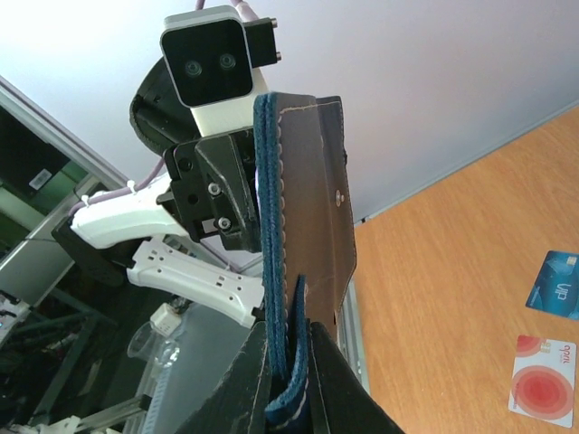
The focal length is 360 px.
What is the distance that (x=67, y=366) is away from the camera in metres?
2.967

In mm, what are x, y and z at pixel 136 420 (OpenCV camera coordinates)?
(-339, 464, 791)

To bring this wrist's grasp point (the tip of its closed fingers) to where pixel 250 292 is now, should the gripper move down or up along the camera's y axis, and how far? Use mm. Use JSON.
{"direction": "down", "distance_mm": 80}

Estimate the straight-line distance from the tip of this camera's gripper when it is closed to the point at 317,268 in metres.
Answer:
0.027

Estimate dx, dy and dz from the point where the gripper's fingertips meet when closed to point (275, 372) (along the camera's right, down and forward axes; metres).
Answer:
(-0.003, -0.001, -0.022)

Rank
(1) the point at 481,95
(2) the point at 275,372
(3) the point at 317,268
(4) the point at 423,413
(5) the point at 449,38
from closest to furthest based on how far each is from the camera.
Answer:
(2) the point at 275,372 → (3) the point at 317,268 → (4) the point at 423,413 → (5) the point at 449,38 → (1) the point at 481,95

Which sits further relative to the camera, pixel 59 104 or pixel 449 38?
pixel 59 104

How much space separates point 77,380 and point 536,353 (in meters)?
3.508

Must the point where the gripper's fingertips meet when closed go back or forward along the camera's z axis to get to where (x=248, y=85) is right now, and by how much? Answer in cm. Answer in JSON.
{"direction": "forward", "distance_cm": 9.9}

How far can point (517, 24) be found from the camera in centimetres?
56.7

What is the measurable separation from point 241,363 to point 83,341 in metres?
3.772

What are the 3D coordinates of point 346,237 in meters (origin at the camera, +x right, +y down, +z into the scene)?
(0.027, 0.010, 0.162)

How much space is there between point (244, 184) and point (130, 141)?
24.69 inches

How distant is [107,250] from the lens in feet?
1.553

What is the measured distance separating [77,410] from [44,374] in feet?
1.725

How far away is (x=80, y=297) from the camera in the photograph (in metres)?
3.374

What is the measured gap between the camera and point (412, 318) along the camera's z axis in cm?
51.7

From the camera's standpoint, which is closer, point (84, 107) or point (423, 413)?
point (423, 413)

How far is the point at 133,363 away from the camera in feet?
8.347

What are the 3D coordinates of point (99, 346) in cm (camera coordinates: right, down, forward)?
(-167.0, 117.7, 313.3)

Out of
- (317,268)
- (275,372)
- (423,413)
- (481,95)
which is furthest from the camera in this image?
(481,95)

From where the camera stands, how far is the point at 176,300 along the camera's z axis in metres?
1.044

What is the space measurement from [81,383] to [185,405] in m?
2.772

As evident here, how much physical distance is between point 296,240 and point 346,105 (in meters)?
0.611

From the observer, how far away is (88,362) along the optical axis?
120.68 inches

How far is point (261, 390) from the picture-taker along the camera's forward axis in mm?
61
